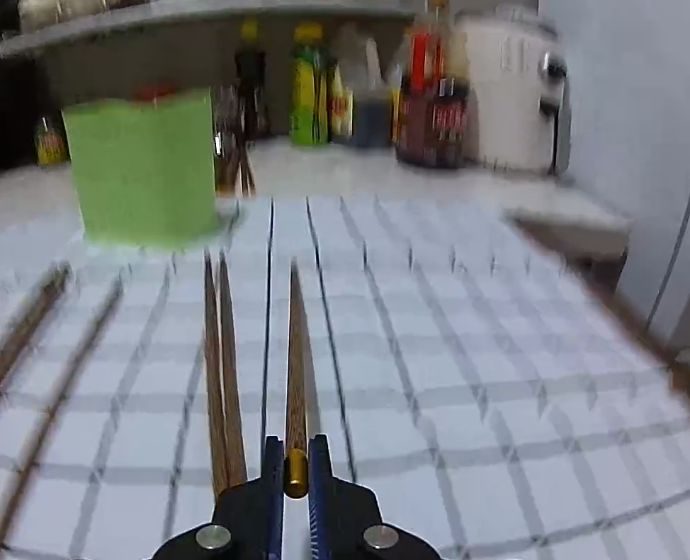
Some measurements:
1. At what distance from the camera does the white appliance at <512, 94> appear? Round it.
roughly 67 centimetres
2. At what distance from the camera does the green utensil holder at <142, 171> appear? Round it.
roughly 35 centimetres
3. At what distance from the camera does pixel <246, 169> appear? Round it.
roughly 63 centimetres
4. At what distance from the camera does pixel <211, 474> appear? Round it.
roughly 17 centimetres
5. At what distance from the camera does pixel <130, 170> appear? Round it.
roughly 35 centimetres
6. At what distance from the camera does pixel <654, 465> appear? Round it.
roughly 18 centimetres
